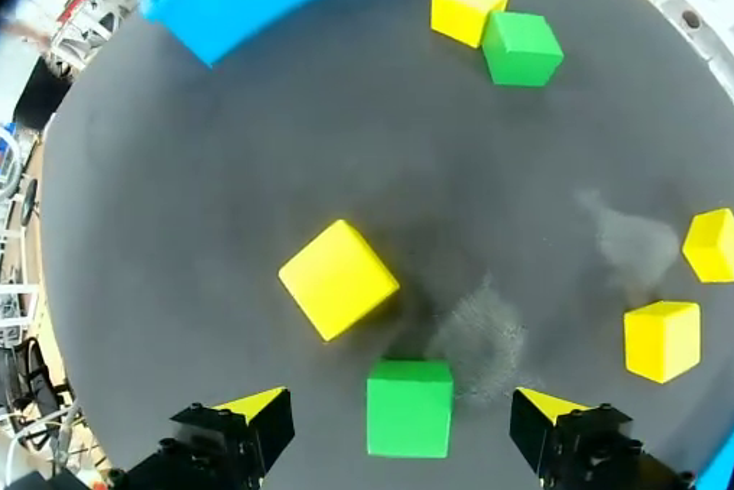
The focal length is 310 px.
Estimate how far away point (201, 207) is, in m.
0.129
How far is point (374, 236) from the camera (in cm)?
12.5
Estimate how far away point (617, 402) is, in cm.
11.9
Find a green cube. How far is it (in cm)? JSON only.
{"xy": [411, 393], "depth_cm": 9.5}
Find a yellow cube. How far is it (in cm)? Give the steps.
Pixel: (337, 278)
Opposite edges: (309, 243), (363, 314)
Size in the image = sqrt((363 - 309)**2 + (314 - 243)**2) = 89 px
Physical size ~ 3.0 cm
Depth = focal length * physical size / size in the image = 310 * 3.0 / 89 = 10.4 cm
